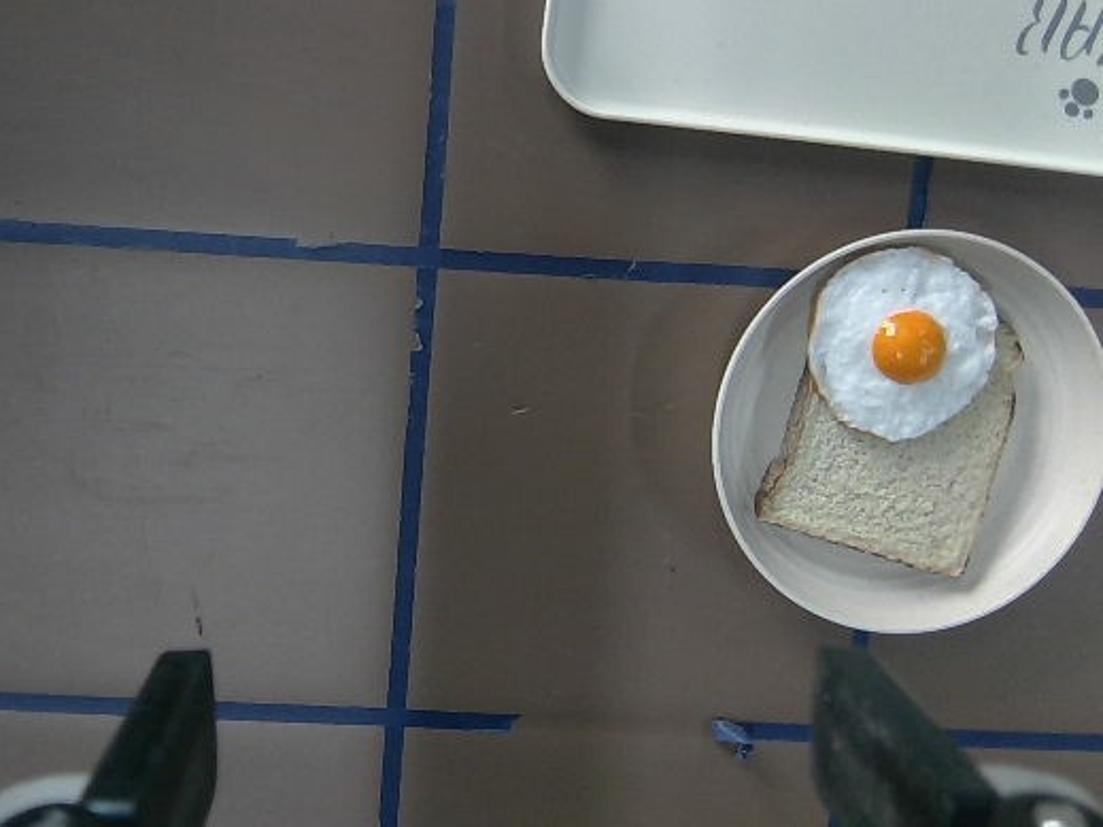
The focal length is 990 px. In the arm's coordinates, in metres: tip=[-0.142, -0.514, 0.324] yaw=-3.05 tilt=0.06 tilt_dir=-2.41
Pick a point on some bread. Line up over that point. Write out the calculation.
Bread: pixel (906, 502)
Spot straight below the gripper: (428, 385)
Error right in the picture ~ 0.233 m
Error up in the picture ~ -0.062 m
Picture right, in the arm's axes = (cos(yaw), sin(yaw)) = (cos(-3.05), sin(-3.05)) = (-0.996, -0.091)
Picture up, in the arm's axes = (-sin(yaw), cos(yaw)) = (0.091, -0.996)
Move = error right * picture right + error up * picture up = 0.233 * (-0.996, -0.091) + (-0.062) * (0.091, -0.996) = (-0.238, 0.041) m
Target = tip + move = (-0.142, -0.514) + (-0.238, 0.041) = (-0.380, -0.473) m
Length of the move = sqrt((-0.238)**2 + 0.041**2) = 0.242 m
Lined up to begin with (within 0.02 m)? 0.242 >= 0.02, so no
